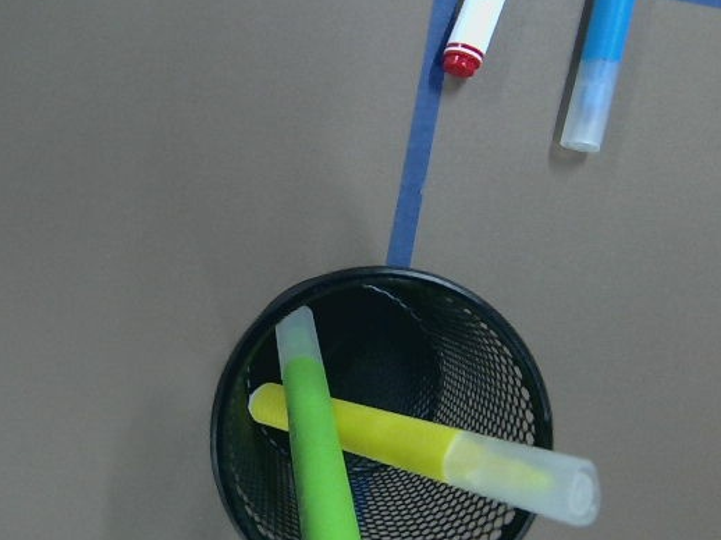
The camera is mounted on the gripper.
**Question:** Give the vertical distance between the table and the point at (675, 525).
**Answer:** 0.0 centimeters.

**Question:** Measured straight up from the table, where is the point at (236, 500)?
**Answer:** 9.1 centimeters.

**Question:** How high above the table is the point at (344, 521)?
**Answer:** 11.6 centimeters.

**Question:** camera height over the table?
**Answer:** 26.5 centimeters.

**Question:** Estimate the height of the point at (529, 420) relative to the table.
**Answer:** 9.0 centimeters.

